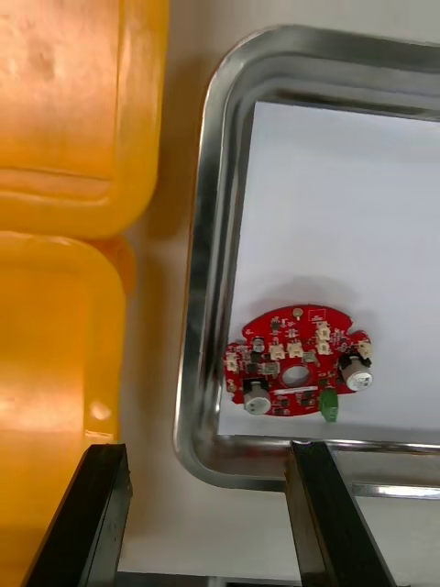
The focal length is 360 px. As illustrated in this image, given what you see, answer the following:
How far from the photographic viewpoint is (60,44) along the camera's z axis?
177 millimetres

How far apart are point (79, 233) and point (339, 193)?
142 millimetres

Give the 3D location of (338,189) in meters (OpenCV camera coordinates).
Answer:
(0.072, -0.054, 0.202)

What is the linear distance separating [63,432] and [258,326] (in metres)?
0.154

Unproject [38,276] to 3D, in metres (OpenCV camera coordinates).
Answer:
(-0.102, -0.005, 0.211)

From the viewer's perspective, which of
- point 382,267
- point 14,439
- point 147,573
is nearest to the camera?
point 382,267

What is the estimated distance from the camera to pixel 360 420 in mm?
253

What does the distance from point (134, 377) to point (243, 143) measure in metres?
0.159

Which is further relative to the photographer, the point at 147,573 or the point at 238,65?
the point at 147,573

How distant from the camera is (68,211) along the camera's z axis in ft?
0.453

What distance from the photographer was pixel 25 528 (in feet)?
0.893

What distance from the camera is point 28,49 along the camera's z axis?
177 millimetres

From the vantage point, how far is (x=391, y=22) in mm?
179

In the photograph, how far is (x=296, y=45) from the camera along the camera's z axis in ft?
0.506

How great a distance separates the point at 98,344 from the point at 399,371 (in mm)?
197

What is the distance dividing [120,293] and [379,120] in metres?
0.163

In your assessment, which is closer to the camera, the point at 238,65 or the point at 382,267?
the point at 238,65

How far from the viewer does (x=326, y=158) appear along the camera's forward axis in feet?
0.646

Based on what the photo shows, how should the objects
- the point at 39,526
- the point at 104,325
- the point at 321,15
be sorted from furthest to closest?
the point at 39,526 > the point at 321,15 > the point at 104,325

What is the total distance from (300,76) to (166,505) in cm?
29.8

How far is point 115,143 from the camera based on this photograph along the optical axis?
0.131m

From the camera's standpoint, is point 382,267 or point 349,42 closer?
point 349,42

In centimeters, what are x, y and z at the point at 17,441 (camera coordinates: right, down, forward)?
(-13.4, 10.9, 24.7)
